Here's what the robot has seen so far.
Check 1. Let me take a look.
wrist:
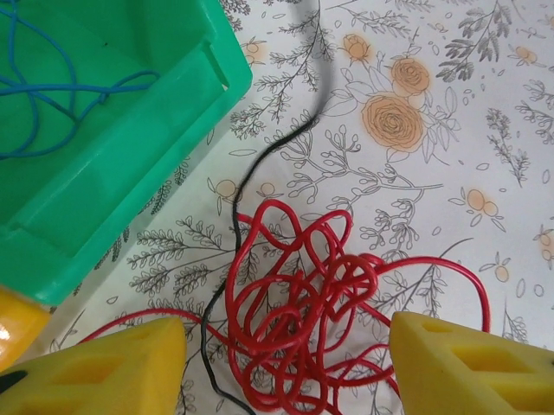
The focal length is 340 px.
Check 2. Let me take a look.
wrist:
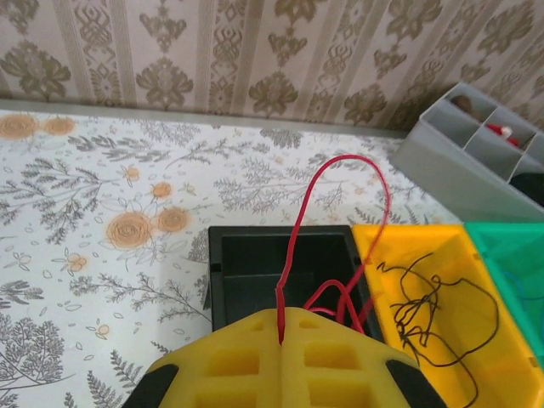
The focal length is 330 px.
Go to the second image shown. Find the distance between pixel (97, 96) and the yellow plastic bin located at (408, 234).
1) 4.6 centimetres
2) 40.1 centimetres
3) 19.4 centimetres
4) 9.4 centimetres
2) 40.1 centimetres

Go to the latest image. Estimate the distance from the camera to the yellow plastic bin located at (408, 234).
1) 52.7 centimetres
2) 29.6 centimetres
2) 29.6 centimetres

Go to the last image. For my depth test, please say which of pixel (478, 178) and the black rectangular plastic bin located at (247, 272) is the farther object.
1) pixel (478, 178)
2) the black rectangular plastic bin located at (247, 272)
1) pixel (478, 178)

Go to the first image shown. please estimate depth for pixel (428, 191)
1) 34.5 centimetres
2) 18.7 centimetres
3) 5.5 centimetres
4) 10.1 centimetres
2) 18.7 centimetres

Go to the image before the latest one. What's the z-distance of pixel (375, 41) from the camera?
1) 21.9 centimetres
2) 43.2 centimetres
1) 21.9 centimetres

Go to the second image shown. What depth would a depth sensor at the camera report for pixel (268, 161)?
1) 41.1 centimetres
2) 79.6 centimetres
1) 41.1 centimetres

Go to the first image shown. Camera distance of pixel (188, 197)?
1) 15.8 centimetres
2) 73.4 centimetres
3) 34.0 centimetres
1) 15.8 centimetres

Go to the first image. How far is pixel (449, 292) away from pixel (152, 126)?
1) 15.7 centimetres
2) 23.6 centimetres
1) 15.7 centimetres

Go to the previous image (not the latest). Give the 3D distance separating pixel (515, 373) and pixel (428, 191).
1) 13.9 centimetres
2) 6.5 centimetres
1) 13.9 centimetres

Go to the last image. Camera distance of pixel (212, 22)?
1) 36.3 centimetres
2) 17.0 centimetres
1) 36.3 centimetres

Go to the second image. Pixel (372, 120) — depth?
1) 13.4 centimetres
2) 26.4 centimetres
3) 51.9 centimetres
3) 51.9 centimetres

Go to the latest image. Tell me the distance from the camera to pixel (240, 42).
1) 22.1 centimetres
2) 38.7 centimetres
2) 38.7 centimetres

